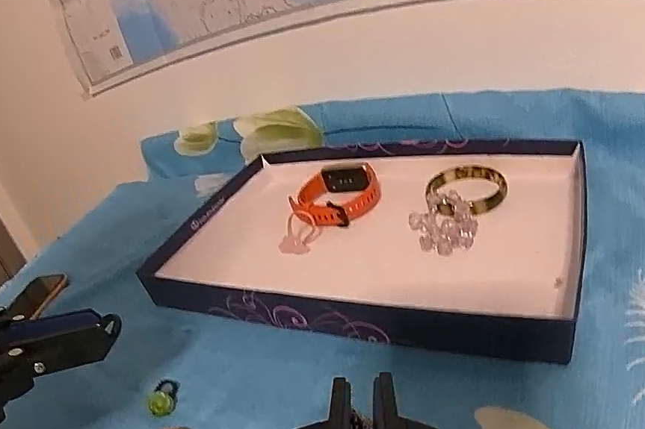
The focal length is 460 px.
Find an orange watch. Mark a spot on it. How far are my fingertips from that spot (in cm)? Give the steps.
Where the fingertips would meet: pixel (361, 404), depth ≈ 12.9 cm
Orange watch: pixel (361, 180), depth ≈ 36.9 cm
Ahead = object depth - fingertip depth = 36.9 - 12.9 = 24.0 cm
Right of the fingertips ≈ 0.2 cm
Down from the fingertips ≈ -11.6 cm
Distance = √(ahead² + right² + down²) = √(24.0² + 0.2² + (-11.6)²) = 26.7 cm
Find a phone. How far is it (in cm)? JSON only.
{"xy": [41, 292], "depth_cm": 39.5}
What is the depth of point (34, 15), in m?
0.558
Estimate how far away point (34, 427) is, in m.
0.255
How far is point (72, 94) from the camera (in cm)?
64.9
